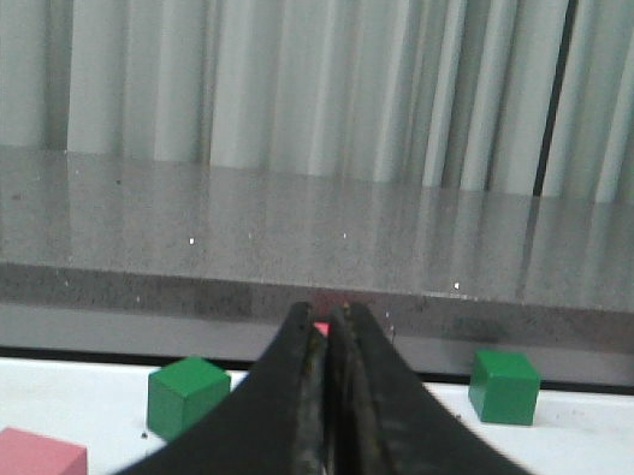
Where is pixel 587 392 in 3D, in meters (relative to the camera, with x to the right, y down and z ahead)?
(0.284, 0.162, 0.623)

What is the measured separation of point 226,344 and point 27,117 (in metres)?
0.789

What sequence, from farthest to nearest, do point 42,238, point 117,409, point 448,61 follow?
point 448,61 → point 42,238 → point 117,409

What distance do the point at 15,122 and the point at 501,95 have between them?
0.949m

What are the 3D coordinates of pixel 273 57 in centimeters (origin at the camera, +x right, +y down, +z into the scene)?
(-8.5, -35.5, 115.2)

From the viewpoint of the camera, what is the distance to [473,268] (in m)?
0.677

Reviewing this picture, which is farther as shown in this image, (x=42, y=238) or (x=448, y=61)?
(x=448, y=61)

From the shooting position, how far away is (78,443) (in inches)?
18.73

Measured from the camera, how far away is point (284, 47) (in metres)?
1.154

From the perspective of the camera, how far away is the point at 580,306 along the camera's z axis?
0.592 m

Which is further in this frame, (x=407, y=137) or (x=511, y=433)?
(x=407, y=137)

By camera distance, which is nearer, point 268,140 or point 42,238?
point 42,238

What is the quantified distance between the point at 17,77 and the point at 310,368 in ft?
3.960

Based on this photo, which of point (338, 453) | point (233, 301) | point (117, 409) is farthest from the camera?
point (233, 301)

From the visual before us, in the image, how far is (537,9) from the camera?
112.0cm

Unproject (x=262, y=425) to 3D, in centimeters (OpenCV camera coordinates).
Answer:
(-0.7, 2.3, 7.4)

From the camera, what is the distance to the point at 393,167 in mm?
1193

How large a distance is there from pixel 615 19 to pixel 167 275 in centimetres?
102.3

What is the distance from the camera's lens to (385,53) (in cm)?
112.9

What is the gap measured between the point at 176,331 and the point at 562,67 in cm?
94.4

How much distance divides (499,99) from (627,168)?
0.312m

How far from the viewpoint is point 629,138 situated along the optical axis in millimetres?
1194

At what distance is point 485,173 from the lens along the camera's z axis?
121.3 centimetres
